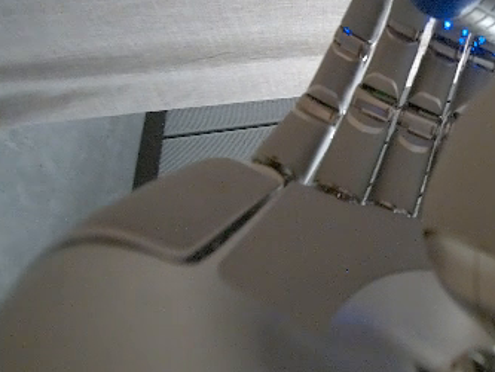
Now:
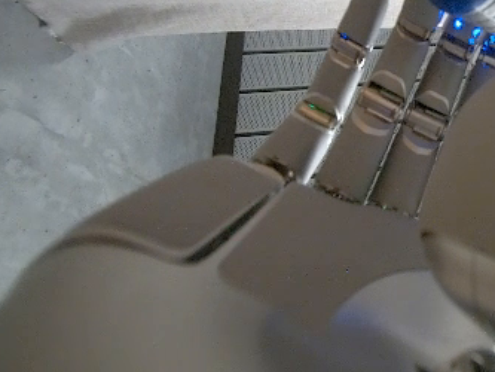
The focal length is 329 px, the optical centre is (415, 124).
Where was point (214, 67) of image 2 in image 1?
[128, 155]
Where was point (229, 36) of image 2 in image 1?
[147, 120]
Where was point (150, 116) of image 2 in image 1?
[38, 218]
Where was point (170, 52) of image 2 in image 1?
[70, 143]
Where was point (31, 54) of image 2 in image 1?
out of view
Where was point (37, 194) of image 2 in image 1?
out of view
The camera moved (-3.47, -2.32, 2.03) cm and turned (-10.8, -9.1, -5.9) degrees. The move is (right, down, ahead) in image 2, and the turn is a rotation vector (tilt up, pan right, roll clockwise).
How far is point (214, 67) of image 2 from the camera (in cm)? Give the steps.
In image 1: (128, 155)
Lens distortion: small
Corrected for the turn = (128, 155) rotated by (10.8, 9.1, 5.9) degrees = (209, 69)
Shift in x = 209 − 214 = -5 px, too small to triangulate
Depth ≈ 131.8 cm
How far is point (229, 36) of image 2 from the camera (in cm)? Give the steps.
In image 1: (147, 120)
Lens distortion: small, but non-square pixels can throw off triangulation
Depth ≈ 145.8 cm
